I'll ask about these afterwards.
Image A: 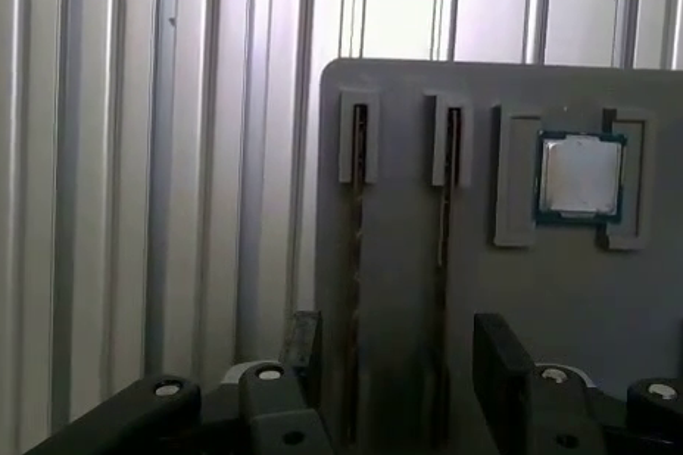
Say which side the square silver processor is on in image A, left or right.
right
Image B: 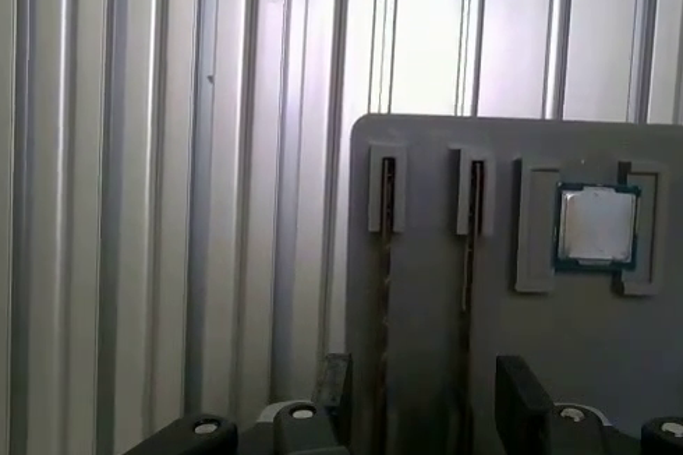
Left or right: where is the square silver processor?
right
